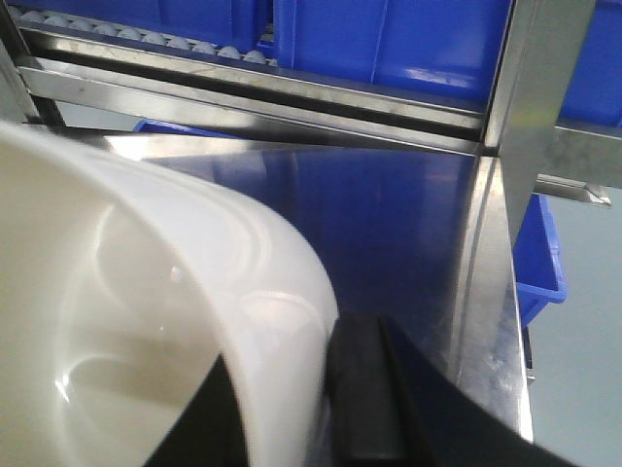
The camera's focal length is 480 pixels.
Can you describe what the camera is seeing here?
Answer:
A large, blurry, cream-white curved object fills the left side, with a dark blurred shape beside it at the bottom. Behind them is a shiny metal table, with blue plastic bins on metal framing at the back. Another blue plastic item sits lower down on the right, near a plain gray floor.
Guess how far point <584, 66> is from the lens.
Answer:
20.2 inches.
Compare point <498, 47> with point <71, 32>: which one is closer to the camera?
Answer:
Point <498, 47>.
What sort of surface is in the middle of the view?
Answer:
A shiny metal tabletop
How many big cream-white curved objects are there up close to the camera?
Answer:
There is one.
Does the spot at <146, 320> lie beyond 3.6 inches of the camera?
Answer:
Yes.
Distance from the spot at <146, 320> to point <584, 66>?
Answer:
20.6 inches.
